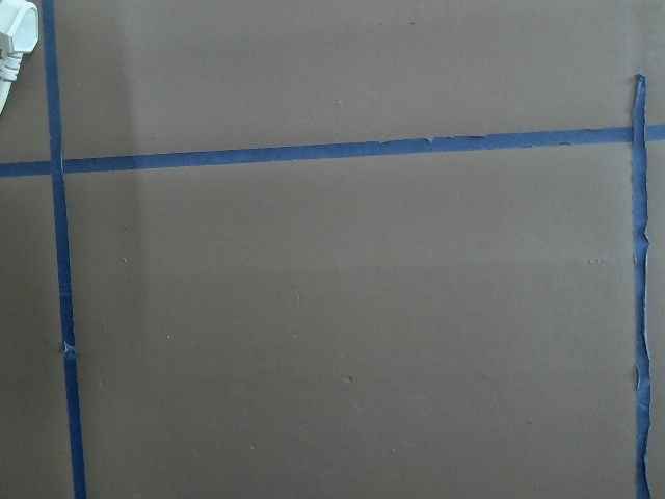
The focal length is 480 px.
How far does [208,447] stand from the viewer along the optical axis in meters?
0.35

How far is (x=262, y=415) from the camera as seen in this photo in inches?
13.55

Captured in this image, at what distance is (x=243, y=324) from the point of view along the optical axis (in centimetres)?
34.3

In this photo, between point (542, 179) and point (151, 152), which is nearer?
point (542, 179)

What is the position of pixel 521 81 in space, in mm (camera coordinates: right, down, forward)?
(124, -113, 318)

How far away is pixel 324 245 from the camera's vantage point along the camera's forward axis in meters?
0.34

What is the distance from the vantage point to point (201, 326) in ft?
1.13

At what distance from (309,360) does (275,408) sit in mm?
42

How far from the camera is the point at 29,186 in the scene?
0.35 m

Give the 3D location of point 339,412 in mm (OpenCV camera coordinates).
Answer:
(4, 112, 339)

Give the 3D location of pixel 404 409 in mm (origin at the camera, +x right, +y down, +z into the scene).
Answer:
(50, 108, 334)

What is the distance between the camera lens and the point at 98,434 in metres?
0.36

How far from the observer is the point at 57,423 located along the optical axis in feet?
1.18

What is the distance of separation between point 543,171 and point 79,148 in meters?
0.32

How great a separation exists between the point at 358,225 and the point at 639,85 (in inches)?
7.97

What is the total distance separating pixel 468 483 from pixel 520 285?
141 mm

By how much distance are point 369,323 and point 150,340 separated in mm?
159

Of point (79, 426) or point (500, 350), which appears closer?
point (500, 350)

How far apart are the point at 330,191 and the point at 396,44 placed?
10.8 cm

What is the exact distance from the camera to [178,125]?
341mm
